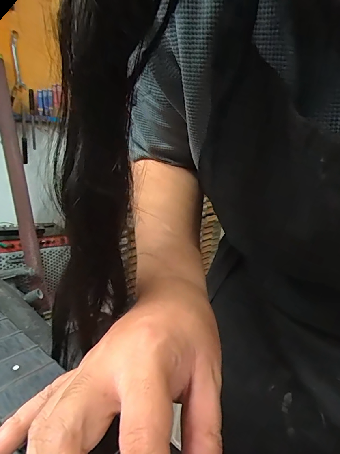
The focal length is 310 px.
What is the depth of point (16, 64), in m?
1.06
